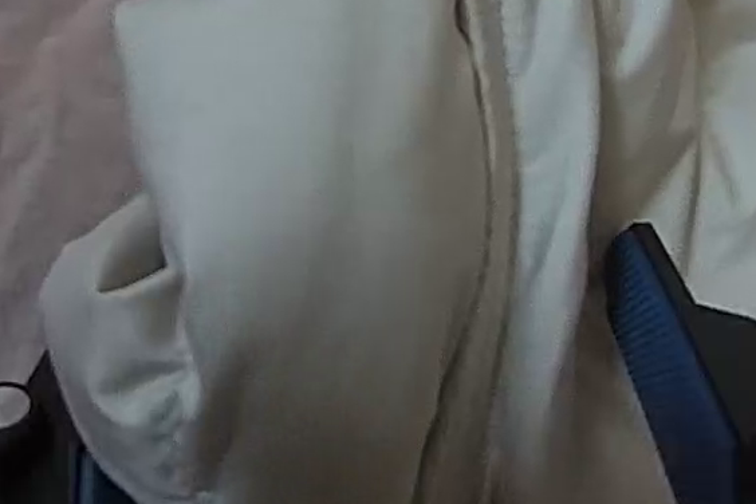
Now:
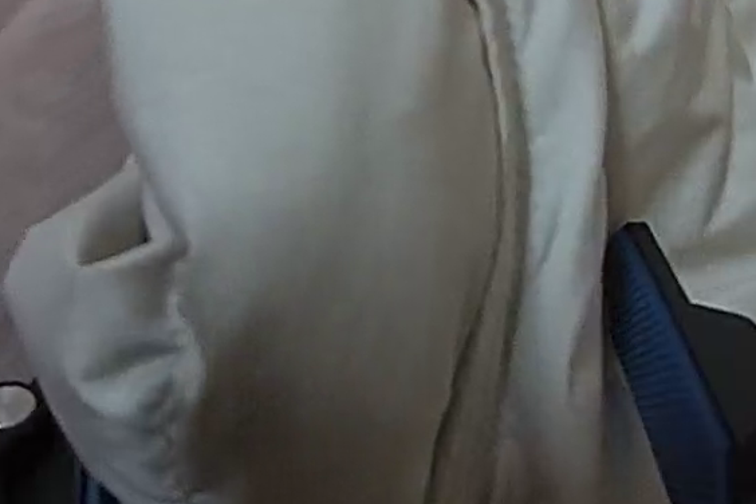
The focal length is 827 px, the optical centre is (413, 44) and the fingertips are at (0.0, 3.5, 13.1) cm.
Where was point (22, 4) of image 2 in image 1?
out of view
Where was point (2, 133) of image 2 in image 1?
[76, 113]
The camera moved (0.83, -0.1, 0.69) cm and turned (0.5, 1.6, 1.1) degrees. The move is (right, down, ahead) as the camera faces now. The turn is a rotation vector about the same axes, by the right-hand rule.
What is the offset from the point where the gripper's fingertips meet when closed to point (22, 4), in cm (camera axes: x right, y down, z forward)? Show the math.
In image 1: out of view, so can't triangulate
Depth by eye ≈ 15.1 cm
Right of the camera ≈ -7.8 cm
Down from the camera ≈ -0.8 cm
From the fingertips = (right, down, depth) - fingertips = (-7.8, -0.8, 15.1) - (0.0, 3.5, 13.1) = (-7.8, -4.3, 2.0) cm
Between the fingers? no
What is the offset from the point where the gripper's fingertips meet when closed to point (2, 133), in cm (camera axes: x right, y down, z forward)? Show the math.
In image 1: (76, 113)
Lens distortion: too large to triangulate
Depth by eye ≈ 13.7 cm
Right of the camera ≈ -7.5 cm
Down from the camera ≈ 1.6 cm
From the fingertips = (right, down, depth) - fingertips = (-7.5, 1.6, 13.7) - (0.0, 3.5, 13.1) = (-7.5, -1.9, 0.6) cm
Between the fingers? no
